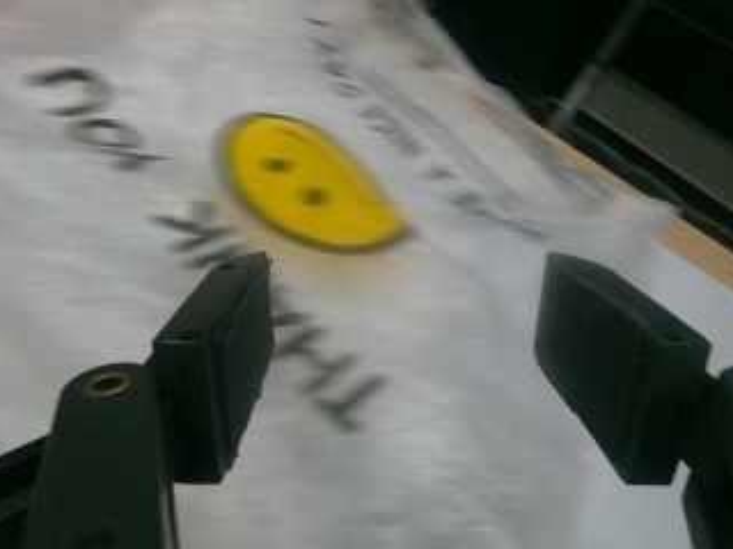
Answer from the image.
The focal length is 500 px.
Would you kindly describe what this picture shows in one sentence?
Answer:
Two dark gripper fingers are open above a crinkled white bag printed with dark lettering and a yellow smiley face, lying on a pale surface.
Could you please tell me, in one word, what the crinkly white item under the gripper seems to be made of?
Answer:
Plastic
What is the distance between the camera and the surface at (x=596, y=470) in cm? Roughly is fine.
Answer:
Roughly 23 cm from the viewpoint.
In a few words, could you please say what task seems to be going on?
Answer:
Possibly reaching for a plastic bag
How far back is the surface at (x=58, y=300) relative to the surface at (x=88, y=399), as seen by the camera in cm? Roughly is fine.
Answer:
Around 14 cm, I think.
